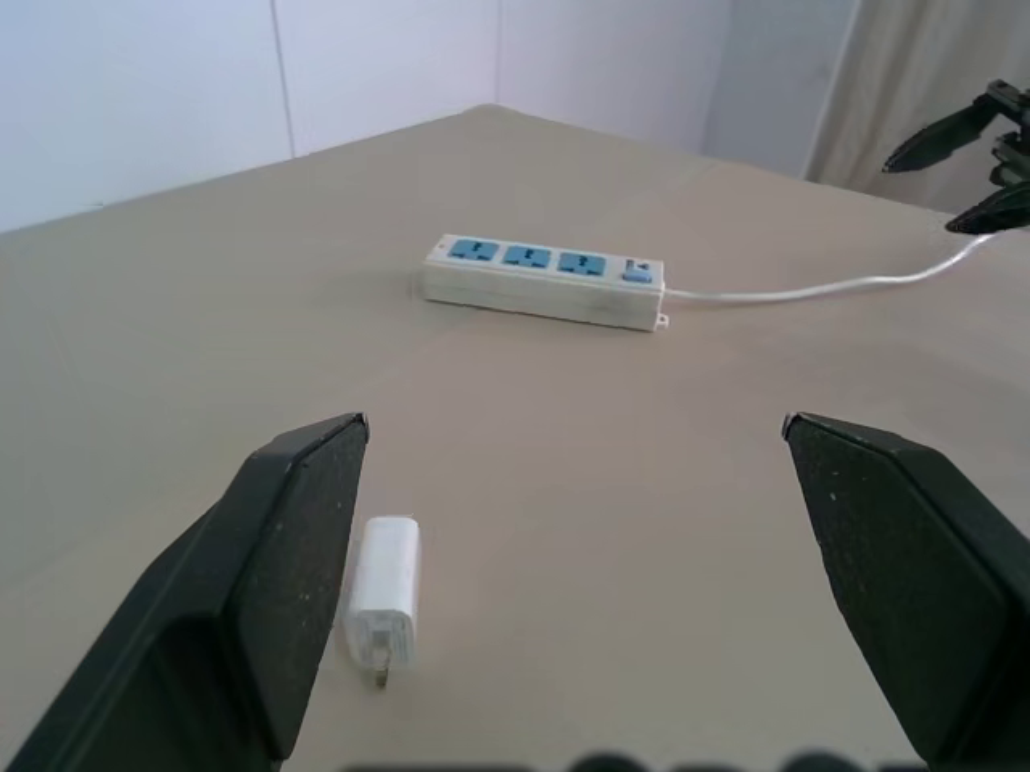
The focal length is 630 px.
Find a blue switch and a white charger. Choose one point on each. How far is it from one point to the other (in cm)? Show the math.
Blue switch: pixel (520, 256), depth: about 47.5 cm
White charger: pixel (380, 615), depth: about 23.7 cm
Difference across the image: about 19.3 cm
Depth difference = 47.5 - 23.7 = 23.8 cm
Total distance = sqrt(difference across the image^2 + depth difference^2) = sqrt(19.3^2 + 23.8^2) = 30.6 cm
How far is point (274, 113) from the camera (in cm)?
70.8
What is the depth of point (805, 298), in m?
0.523
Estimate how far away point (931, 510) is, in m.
0.068
